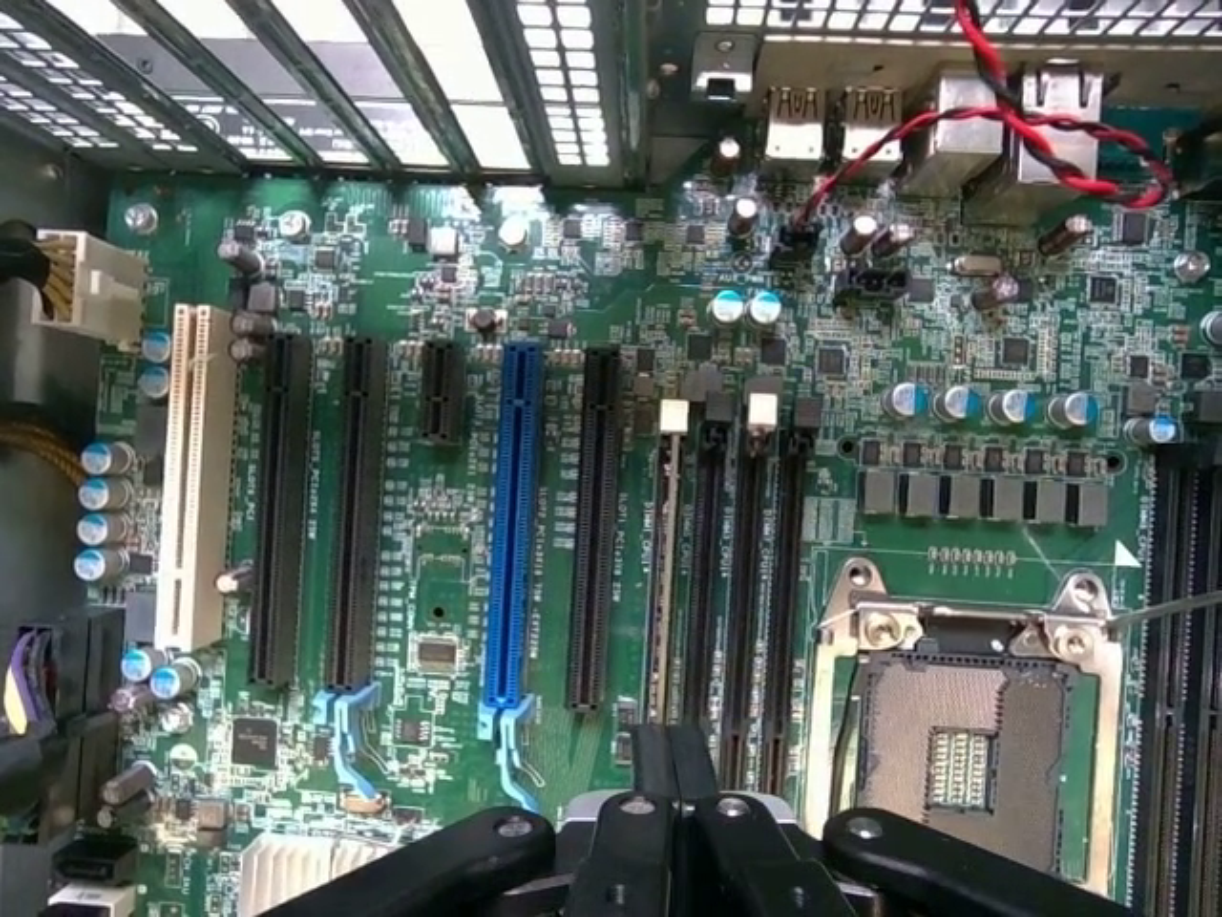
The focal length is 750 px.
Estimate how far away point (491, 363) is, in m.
0.196
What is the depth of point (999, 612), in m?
0.186
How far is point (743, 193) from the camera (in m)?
0.193
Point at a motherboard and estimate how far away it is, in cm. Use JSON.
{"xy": [569, 469], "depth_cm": 19.5}
